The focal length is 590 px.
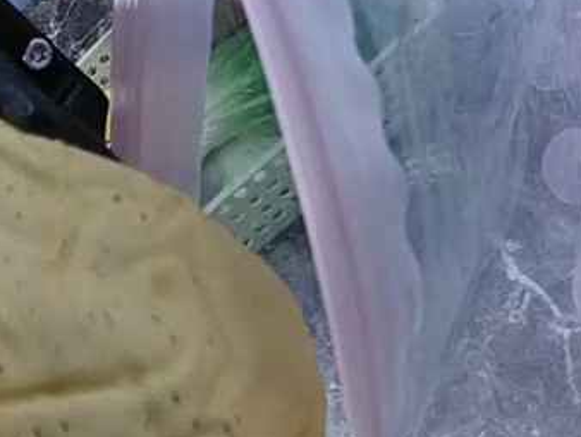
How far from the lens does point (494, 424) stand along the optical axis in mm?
300

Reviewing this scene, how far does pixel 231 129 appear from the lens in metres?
0.403

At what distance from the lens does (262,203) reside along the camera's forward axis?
1.181 feet

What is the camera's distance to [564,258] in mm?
303

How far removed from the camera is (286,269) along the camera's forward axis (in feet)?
1.288

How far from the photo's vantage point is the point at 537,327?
0.305m

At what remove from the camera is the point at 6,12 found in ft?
0.366

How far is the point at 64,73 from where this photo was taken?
117mm

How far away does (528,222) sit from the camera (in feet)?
1.030

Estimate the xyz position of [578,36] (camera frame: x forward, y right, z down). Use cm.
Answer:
(31.4, 17.3, -10.9)
